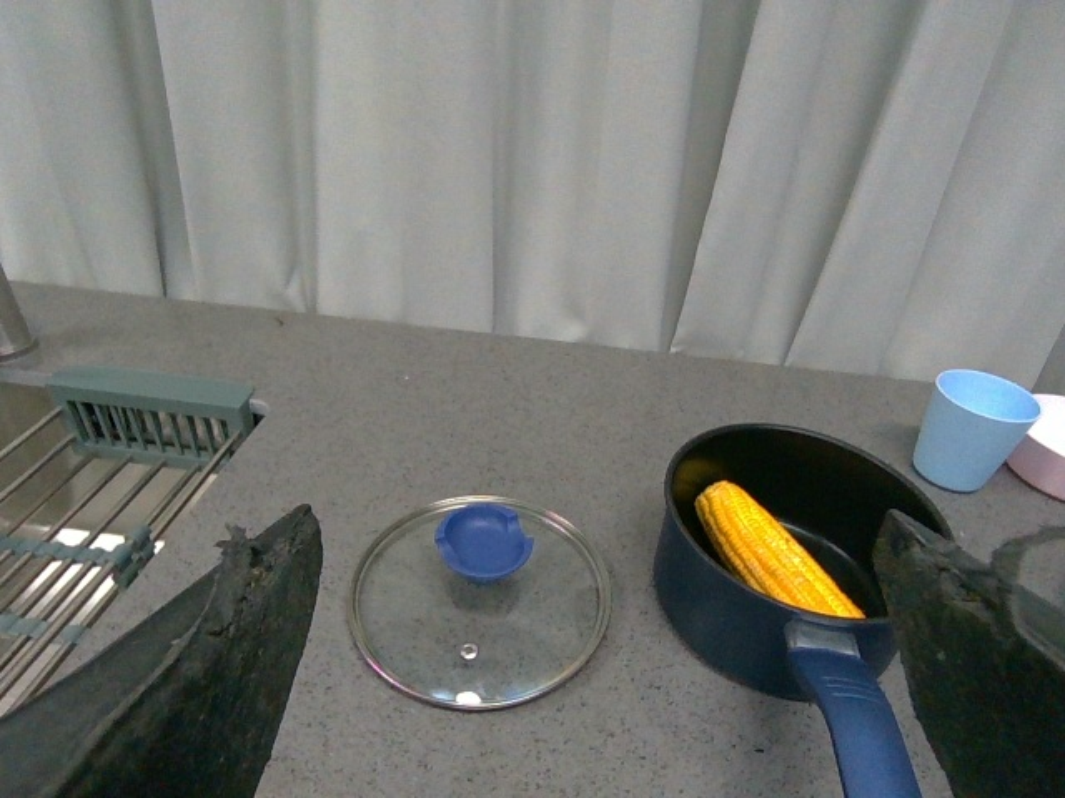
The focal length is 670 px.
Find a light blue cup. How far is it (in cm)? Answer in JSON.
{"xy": [977, 416], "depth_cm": 51.1}
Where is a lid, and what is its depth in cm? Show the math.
Location: (478, 605)
Opposite edges: (350, 602), (609, 602)
Size in pixels = 609 - 350 = 259 px
True size ≈ 16.7 cm
Distance = focal length · true size / size in pixels = 670 · 16.7 / 259 = 43.2 cm
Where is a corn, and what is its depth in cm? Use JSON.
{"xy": [752, 541], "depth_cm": 41.4}
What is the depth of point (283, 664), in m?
0.086
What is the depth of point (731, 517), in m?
0.434
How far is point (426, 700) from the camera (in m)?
0.369
